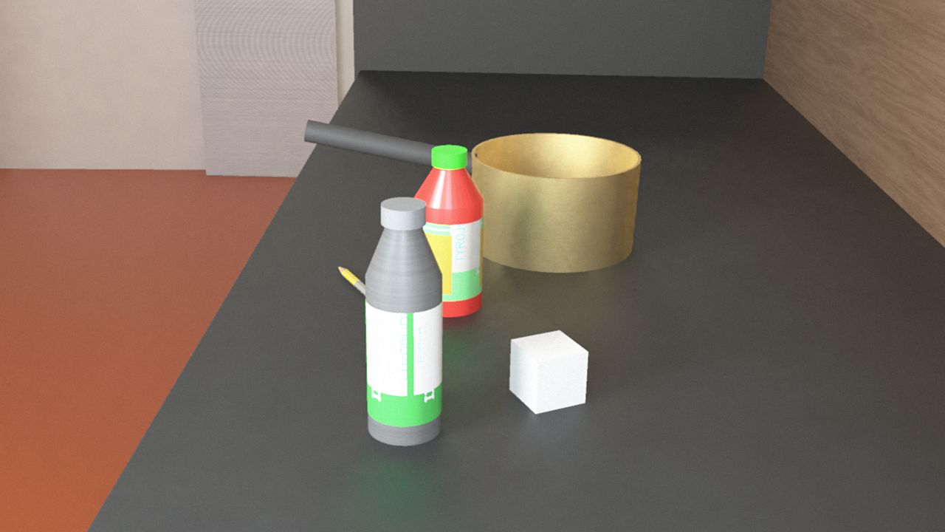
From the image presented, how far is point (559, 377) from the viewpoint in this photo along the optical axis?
2.669ft

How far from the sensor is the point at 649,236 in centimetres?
118.3

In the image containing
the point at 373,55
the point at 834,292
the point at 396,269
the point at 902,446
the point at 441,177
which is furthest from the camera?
the point at 373,55

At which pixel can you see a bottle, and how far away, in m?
(455, 229), 0.948 m

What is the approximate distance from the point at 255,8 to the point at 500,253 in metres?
2.552

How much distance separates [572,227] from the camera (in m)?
1.063

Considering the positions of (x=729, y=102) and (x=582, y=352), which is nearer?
(x=582, y=352)

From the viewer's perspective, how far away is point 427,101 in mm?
1758

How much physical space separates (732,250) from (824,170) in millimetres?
355

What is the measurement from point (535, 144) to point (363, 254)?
22.9cm

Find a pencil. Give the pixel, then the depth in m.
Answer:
(353,279), 1.037 m

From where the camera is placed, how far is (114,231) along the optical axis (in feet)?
10.201

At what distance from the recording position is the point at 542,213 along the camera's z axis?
1.058 metres

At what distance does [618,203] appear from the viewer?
1076 mm

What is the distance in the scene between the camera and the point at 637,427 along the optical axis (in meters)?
0.799

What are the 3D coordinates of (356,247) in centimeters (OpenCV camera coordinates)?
(-11.8, -1.9, 113.7)

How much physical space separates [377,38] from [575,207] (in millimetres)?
1004

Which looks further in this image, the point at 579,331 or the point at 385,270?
the point at 579,331

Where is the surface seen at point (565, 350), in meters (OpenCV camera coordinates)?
(0.068, 0.062, 0.819)
